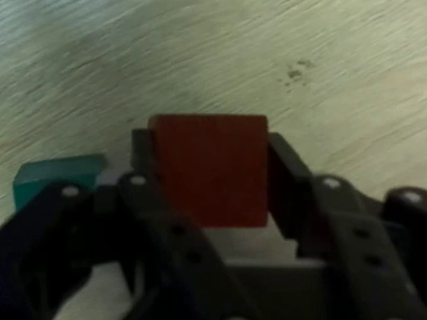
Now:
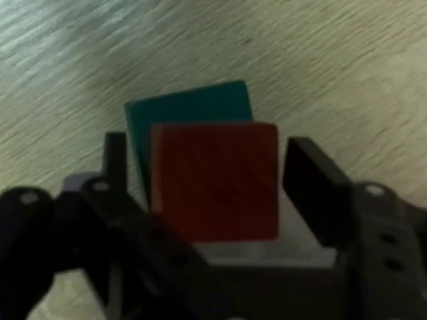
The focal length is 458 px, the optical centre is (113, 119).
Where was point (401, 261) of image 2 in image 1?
on the gripper
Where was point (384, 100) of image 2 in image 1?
hidden
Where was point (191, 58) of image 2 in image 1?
[83, 130]
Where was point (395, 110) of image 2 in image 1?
hidden
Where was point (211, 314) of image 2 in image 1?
on the gripper
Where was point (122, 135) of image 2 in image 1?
on the gripper
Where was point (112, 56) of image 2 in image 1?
[16, 123]
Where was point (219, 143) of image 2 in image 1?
moved
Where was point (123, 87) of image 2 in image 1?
[24, 149]
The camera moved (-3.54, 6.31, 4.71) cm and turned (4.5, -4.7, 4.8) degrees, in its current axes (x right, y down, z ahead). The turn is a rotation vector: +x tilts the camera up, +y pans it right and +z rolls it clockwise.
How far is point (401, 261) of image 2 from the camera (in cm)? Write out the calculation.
In image 1: it moves with the camera, so can't triangulate
Depth by eye ≈ 8.8 cm
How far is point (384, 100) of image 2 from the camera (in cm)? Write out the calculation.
In image 1: hidden, so can't triangulate
Depth by eye ≈ 24.6 cm
